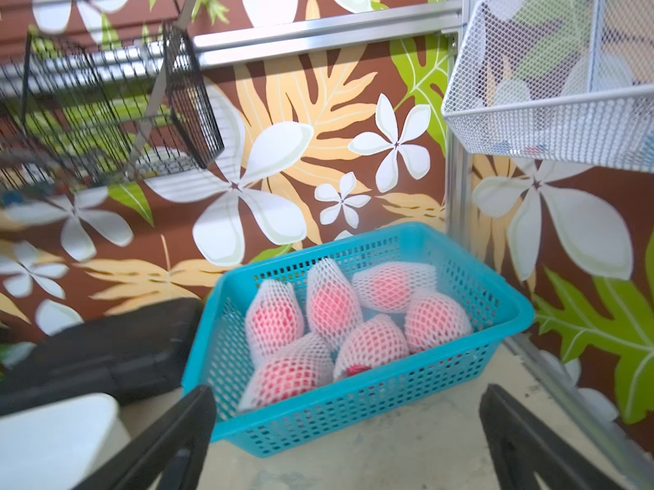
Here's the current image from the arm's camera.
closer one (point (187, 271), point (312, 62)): point (312, 62)
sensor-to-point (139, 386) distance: 377 mm
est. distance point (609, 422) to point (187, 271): 617 mm
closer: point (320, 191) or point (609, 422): point (609, 422)
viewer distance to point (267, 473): 291 mm
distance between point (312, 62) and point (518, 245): 387 mm
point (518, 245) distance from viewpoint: 381 mm
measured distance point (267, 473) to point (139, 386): 207 mm
